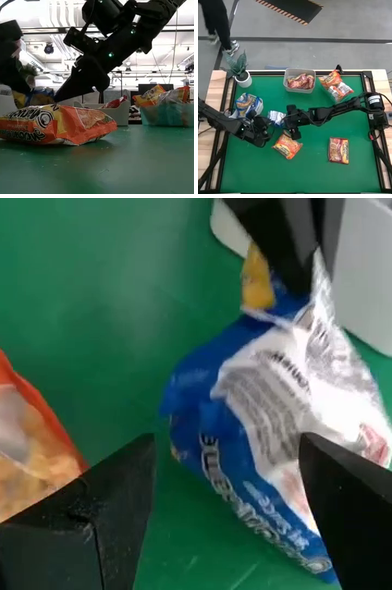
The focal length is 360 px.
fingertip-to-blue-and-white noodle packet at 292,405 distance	0.022 m
